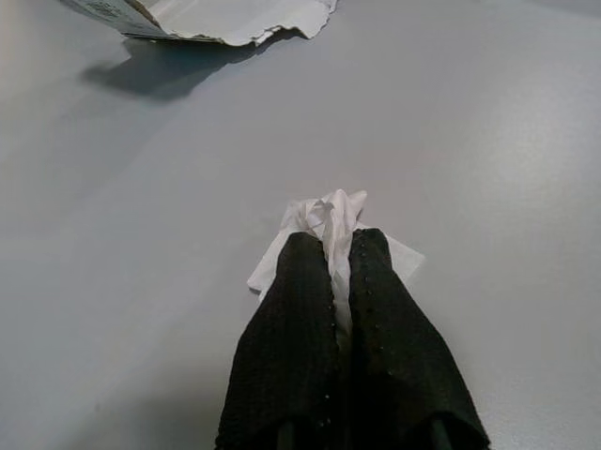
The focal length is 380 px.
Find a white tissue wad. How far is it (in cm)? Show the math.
Pixel: (232, 22)
Edge pixels: (104, 22), (326, 22)
Apparent size = 326 - 104 = 222 px
Physical size ≈ 10.0 cm
Depth = focal length × physical size / apparent size = 380 × 10.0 / 222 = 17.1 cm
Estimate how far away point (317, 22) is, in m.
0.178
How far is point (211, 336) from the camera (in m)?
0.098
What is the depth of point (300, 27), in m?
0.176
